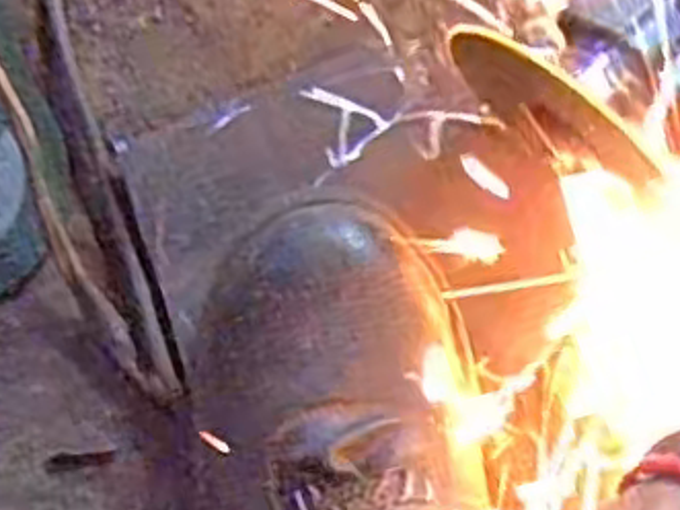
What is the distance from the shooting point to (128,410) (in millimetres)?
486

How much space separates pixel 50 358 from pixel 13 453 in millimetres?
44

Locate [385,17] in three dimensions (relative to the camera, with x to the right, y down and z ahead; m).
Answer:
(0.017, -0.093, 0.491)

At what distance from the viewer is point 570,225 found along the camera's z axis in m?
0.471

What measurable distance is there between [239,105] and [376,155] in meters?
0.067

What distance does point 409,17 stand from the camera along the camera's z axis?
49.4 centimetres

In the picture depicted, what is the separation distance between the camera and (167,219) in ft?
1.592

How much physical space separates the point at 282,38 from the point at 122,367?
0.150 m

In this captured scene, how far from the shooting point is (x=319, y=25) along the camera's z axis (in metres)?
0.498

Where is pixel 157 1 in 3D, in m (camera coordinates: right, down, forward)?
(-0.078, -0.107, 0.509)

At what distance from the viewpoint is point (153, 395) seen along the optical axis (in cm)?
48.1

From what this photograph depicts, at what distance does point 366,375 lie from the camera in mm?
416

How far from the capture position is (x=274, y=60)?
499 millimetres

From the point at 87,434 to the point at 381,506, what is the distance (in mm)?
151

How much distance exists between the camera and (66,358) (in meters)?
0.488

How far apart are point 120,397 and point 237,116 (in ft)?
0.412

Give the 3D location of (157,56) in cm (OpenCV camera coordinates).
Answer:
(-7.7, -8.3, 50.5)

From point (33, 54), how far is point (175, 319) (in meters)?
0.130
